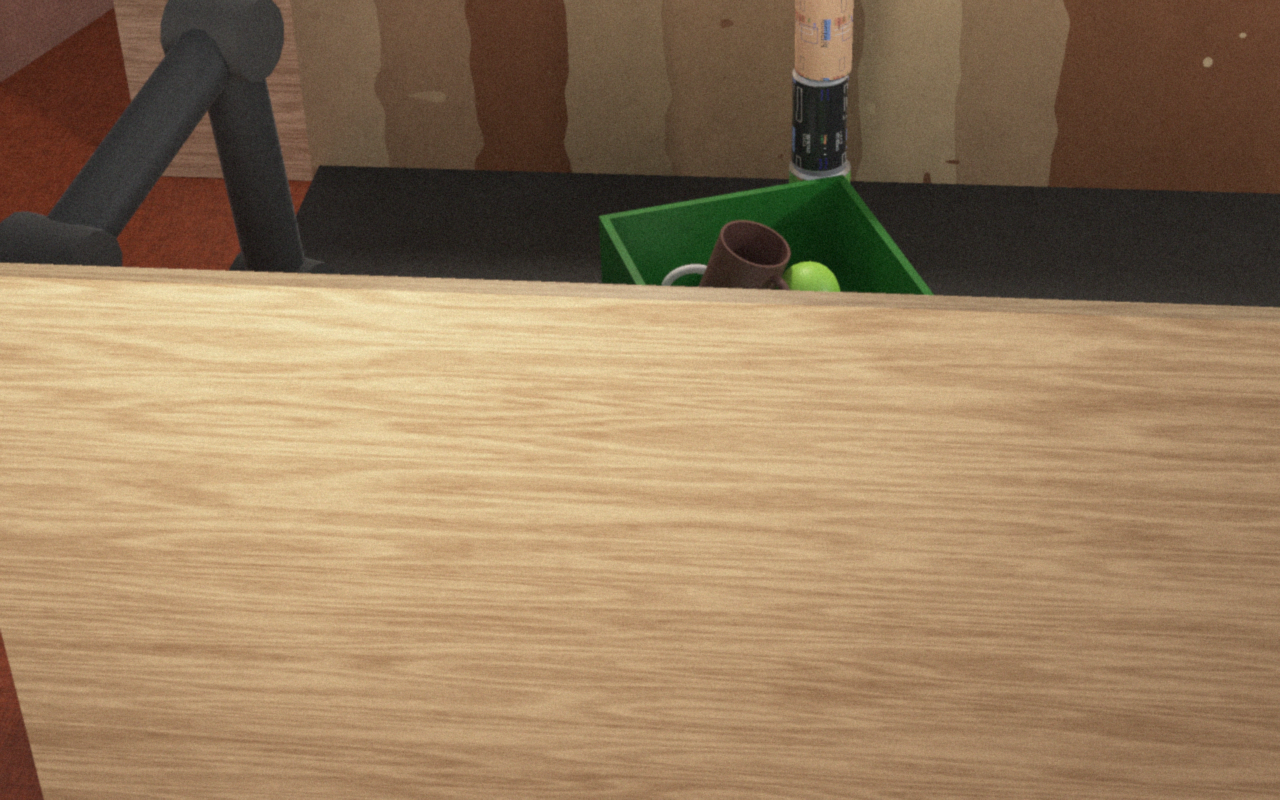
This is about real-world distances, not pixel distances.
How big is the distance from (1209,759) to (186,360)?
913mm

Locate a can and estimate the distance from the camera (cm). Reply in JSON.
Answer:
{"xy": [819, 124], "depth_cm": 261.2}

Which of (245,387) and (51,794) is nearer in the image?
(245,387)

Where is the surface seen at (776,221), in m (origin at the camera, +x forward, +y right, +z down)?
(2.629, 0.162, -0.211)

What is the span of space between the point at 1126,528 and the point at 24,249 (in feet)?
3.152

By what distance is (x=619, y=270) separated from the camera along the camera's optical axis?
8.244 ft

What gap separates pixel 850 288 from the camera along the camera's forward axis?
2642 millimetres

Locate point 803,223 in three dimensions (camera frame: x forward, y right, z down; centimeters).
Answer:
(264.1, 19.4, -21.0)

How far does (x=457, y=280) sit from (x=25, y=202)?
287.3cm

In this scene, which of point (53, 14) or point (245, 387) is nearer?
point (245, 387)

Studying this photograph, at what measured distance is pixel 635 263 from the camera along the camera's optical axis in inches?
102.57

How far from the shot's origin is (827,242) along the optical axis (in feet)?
8.748

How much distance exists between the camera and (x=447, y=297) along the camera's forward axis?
1693 millimetres

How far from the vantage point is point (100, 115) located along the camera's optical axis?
4.649m

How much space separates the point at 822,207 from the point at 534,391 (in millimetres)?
975

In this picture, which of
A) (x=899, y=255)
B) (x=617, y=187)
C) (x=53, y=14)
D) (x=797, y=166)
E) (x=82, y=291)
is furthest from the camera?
(x=53, y=14)

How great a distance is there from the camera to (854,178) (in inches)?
112.44

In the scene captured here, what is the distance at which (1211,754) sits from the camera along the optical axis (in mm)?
1875
